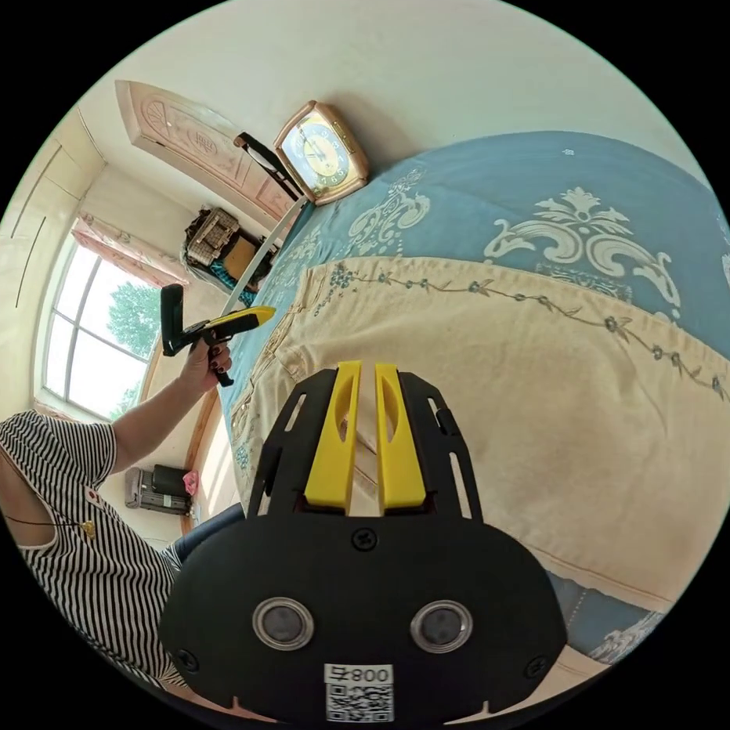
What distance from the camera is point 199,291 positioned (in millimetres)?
2122

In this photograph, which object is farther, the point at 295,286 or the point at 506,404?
the point at 295,286

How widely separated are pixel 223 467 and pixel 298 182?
7.867 feet

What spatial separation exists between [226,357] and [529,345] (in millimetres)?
404

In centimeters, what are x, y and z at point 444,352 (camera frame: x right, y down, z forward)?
(7.9, -1.2, 20.9)

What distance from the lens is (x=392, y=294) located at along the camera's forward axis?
0.958 feet

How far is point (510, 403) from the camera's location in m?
0.152

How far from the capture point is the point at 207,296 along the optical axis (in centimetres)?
220.7

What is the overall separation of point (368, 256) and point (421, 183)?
0.697ft

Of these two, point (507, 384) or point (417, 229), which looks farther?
point (417, 229)

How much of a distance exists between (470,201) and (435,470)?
1.210 feet

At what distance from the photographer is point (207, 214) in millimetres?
1411

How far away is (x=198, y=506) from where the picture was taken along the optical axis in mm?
2082

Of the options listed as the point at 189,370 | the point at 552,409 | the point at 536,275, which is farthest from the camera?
the point at 189,370

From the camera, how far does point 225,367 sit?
0.321 metres

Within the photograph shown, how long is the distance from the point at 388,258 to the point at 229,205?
190.1cm

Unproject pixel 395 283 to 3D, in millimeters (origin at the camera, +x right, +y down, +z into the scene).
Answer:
(42, -114, 295)

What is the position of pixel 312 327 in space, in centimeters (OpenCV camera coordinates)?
(-9.4, -6.8, 38.4)

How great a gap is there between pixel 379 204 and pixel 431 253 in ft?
0.923

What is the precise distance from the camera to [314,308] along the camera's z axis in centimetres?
40.5

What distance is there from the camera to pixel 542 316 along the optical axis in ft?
0.509

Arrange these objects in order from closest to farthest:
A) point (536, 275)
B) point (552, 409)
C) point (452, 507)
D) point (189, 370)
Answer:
point (452, 507), point (552, 409), point (536, 275), point (189, 370)

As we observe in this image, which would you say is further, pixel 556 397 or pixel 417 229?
pixel 417 229
